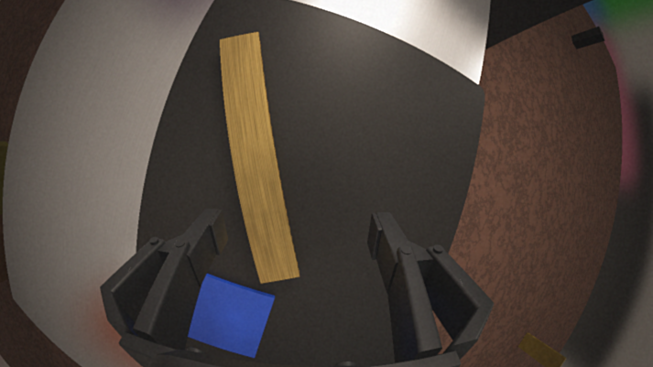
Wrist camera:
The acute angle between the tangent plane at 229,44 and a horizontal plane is 0°.
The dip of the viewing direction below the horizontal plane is 79°.
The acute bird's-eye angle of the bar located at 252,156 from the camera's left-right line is 80°.
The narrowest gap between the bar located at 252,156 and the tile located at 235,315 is 1.7cm.
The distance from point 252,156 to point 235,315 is 14.8cm.
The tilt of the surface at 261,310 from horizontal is 0°.
